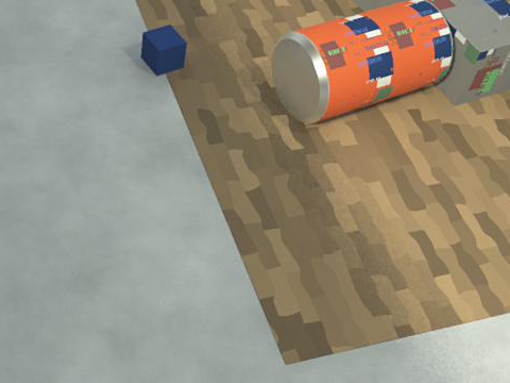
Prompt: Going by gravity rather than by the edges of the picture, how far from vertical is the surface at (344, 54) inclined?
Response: 60°

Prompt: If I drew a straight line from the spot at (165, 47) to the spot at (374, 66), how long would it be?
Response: 6 inches

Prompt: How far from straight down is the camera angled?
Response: 43°

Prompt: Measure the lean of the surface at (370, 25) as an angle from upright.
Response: 90°

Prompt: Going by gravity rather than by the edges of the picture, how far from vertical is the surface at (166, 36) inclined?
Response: 90°

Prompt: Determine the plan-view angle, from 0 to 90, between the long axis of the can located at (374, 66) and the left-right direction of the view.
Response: 32°

